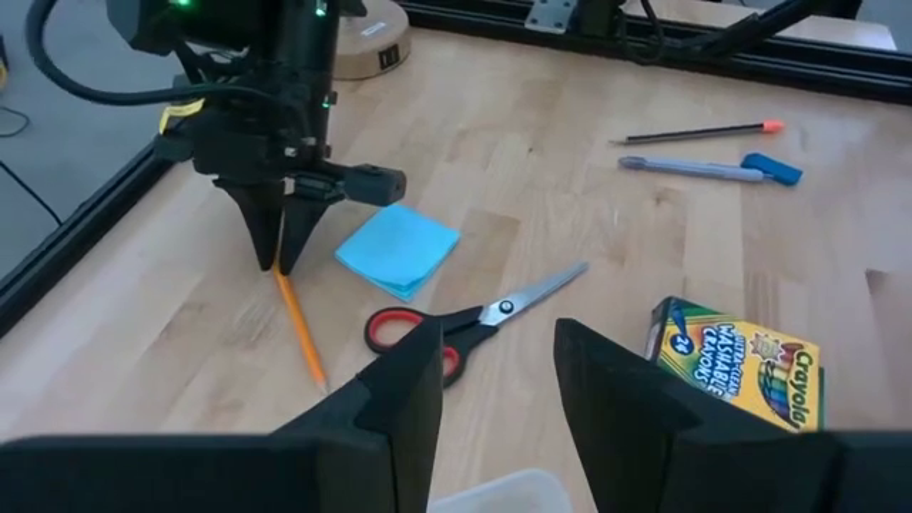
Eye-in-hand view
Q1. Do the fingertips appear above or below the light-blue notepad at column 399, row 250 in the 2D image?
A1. below

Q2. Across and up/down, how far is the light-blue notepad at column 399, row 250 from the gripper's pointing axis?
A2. 0.060 meters left, then 0.067 meters down

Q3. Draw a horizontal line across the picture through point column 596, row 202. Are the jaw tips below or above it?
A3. below

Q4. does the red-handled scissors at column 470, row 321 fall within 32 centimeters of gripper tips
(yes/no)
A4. yes

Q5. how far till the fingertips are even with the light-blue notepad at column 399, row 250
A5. 0.266 meters

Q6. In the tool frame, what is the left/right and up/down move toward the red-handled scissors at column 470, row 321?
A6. 0.002 meters left, then 0.104 meters down

